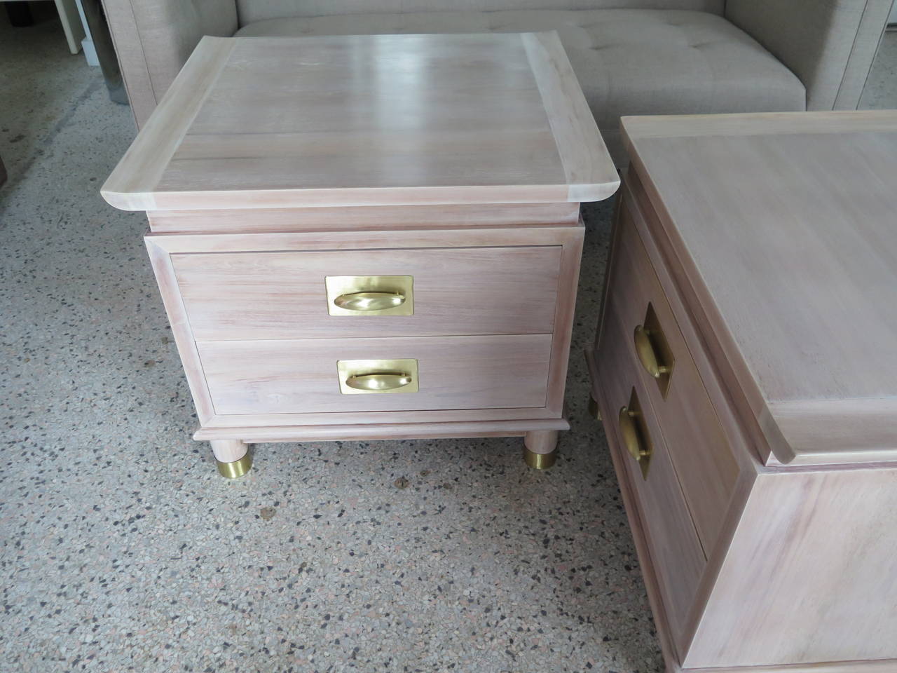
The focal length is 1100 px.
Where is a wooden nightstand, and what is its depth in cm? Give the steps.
Position in the image: (371, 234)
Edges: (109, 202), (579, 230)
Size in the image = √((579 − 109)² + (230 − 202)²) = 471 px
Real size ≈ 56.1 cm
Distance from the camera = focal length × real size / size in the image = 1100 × 56.1 / 471 = 131.0 cm
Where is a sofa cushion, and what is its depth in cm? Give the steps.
Position in the image: (614, 58)
Edges: (237, 31), (802, 85)
Size in the image = √((802 − 237)² + (85 − 31)²) = 568 px
Real size ≈ 92.9 cm
Distance from the camera = focal length × real size / size in the image = 1100 × 92.9 / 568 = 179.9 cm
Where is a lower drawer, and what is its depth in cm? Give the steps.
Position in the image: (323, 380)
Edges: (204, 374), (546, 369)
Size in the image = √((546 − 204)² + (374 − 369)²) = 342 px
Real size ≈ 42.5 cm
Distance from the camera = focal length × real size / size in the image = 1100 × 42.5 / 342 = 136.7 cm
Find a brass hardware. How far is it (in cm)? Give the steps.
Position in the image: (654, 351)
Edges: (647, 304), (666, 397)
Size in the image = √((666 − 647)² + (397 − 304)²) = 95 px
Real size ≈ 10.6 cm
Distance from the camera = focal length × real size / size in the image = 1100 × 10.6 / 95 = 122.7 cm
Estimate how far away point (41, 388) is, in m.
1.63
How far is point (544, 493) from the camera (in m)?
1.46
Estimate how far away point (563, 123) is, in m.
1.32
